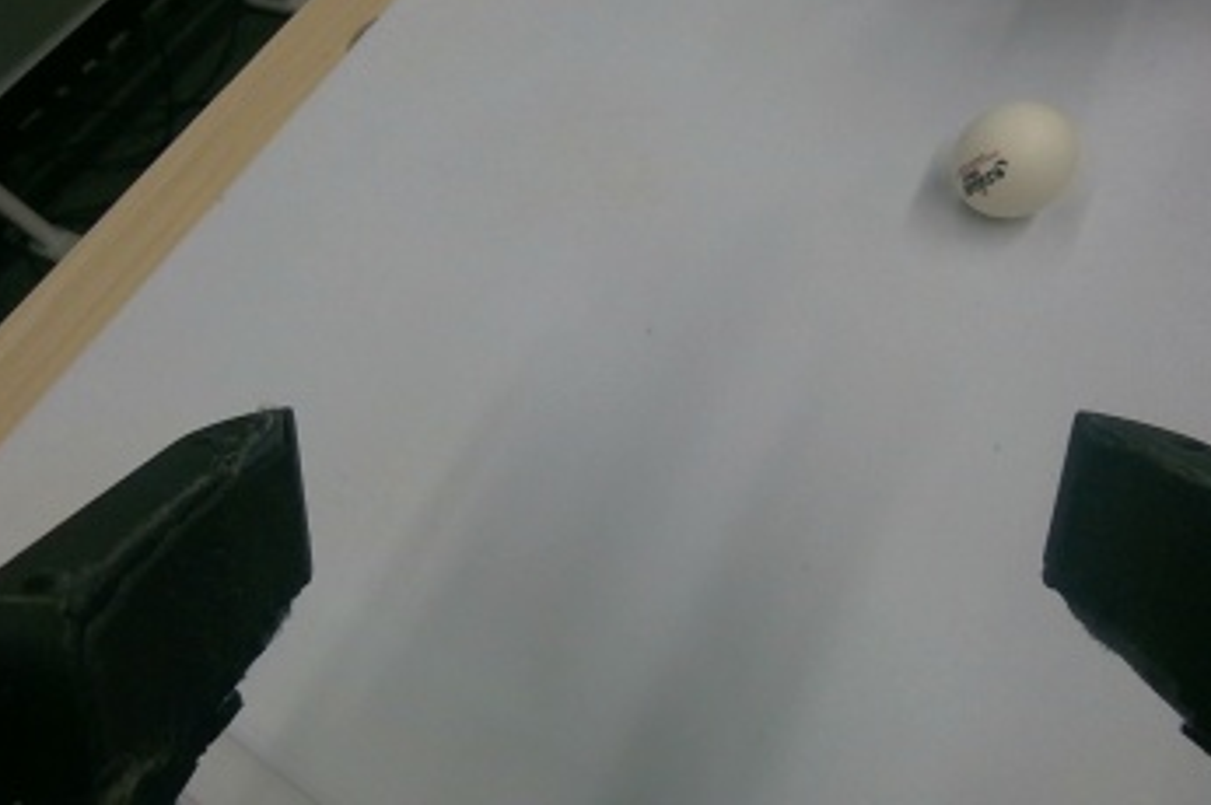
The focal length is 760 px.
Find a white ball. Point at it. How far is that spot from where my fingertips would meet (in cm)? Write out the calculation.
Where the fingertips would meet: at (674, 435), depth ≈ 11.4 cm
White ball: at (1020, 145), depth ≈ 25.4 cm
Ahead = object depth - fingertip depth = 25.4 - 11.4 = 14.0 cm
Right of the fingertips ≈ 12.8 cm
Down from the fingertips ≈ -8.8 cm
Distance = √(ahead² + right² + down²) = √(14.0² + 12.8² + (-8.8)²) = 20.9 cm
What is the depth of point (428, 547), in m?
0.270
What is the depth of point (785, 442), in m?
0.259
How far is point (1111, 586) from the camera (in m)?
0.074
